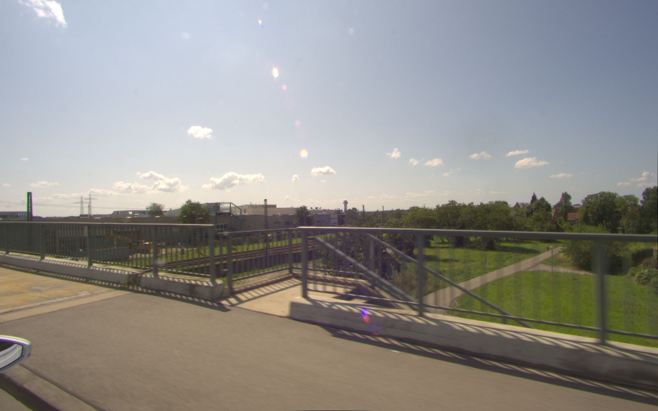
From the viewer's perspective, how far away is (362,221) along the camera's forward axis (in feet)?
114

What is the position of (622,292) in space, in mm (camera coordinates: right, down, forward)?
(32753, 8661, 37601)

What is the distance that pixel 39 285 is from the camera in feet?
21.4

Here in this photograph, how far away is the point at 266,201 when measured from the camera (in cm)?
7737

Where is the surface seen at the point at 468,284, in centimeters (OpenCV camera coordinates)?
(1795, 898, 4339)

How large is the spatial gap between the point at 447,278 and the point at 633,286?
21.0 metres

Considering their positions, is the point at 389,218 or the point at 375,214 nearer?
the point at 375,214

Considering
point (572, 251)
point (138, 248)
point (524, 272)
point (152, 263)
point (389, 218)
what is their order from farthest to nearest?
point (389, 218) > point (572, 251) > point (524, 272) > point (138, 248) > point (152, 263)

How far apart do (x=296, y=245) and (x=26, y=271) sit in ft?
22.2

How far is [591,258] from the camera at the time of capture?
53930mm

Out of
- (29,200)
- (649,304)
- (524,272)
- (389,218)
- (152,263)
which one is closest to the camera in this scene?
(152,263)

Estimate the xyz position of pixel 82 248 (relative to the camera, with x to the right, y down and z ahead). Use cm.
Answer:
(-563, 81, 765)

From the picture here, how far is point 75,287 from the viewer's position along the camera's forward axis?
6272 millimetres

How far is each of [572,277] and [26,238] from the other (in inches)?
2221

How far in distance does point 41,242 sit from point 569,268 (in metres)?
67.8

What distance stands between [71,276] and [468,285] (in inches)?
1696

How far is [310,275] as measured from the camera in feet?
165

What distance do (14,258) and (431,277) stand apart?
41.4 metres

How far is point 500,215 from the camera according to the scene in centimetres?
7733

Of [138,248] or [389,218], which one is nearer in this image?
[138,248]

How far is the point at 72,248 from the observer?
803 centimetres

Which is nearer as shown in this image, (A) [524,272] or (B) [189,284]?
(B) [189,284]

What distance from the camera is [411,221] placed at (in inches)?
2570
